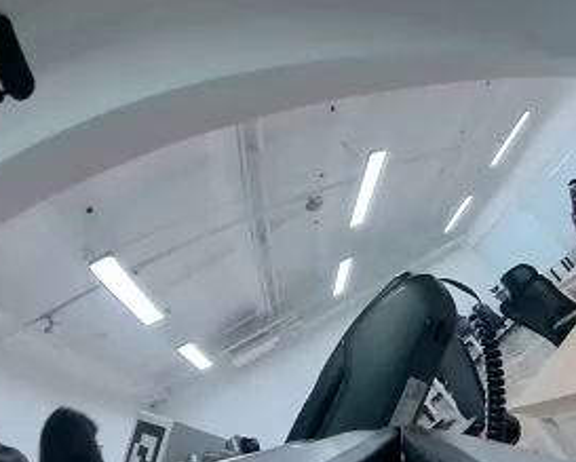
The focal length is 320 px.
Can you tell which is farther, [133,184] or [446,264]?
[446,264]

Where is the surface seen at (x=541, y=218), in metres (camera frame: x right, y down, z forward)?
(4.072, -0.314, 4.118)

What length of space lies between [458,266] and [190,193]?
458.7 cm

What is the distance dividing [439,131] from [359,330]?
4613mm

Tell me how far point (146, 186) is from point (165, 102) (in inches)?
79.03

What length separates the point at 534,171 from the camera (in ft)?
14.004

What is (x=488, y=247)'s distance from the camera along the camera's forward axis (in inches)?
192.42

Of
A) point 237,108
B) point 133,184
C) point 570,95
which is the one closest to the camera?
point 237,108

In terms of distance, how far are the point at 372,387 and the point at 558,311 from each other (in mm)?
1988

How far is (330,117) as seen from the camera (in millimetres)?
3260

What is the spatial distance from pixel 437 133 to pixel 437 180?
2.993 feet

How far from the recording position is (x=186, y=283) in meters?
4.002

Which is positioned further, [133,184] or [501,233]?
[501,233]

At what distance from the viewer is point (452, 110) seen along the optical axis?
3.832 m

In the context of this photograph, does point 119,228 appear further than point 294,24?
Yes

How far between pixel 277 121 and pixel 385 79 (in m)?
1.778

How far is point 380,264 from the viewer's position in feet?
18.081

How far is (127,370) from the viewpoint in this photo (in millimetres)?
4502

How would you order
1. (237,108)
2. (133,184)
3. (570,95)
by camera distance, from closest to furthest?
(237,108) → (133,184) → (570,95)

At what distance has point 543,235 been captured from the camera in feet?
13.316

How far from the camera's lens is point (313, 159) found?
3584mm

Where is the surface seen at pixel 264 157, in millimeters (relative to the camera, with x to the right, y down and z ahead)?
(-242, -725, 3270)

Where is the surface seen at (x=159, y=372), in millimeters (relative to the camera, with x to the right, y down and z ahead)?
(-2140, 2137, 4969)
